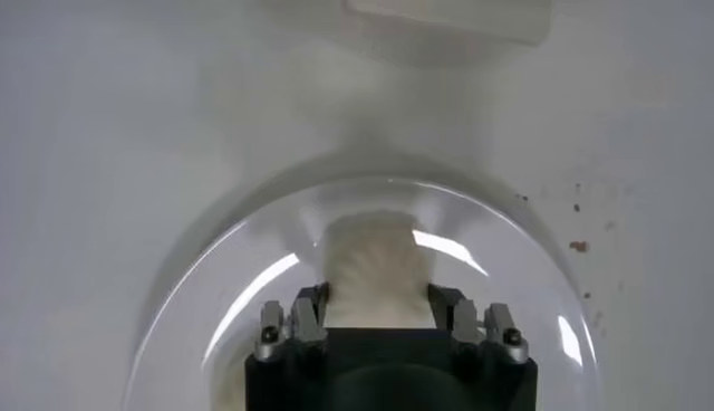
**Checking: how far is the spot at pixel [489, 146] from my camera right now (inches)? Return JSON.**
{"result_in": 10.9}

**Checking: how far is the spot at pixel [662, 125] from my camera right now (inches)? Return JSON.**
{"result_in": 11.6}

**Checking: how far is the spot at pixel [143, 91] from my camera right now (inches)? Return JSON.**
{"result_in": 9.6}

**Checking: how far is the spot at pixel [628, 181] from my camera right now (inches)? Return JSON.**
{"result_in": 11.4}

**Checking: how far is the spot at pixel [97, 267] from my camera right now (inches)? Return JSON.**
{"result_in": 9.4}

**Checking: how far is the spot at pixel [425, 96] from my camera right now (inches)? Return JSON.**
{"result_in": 10.6}

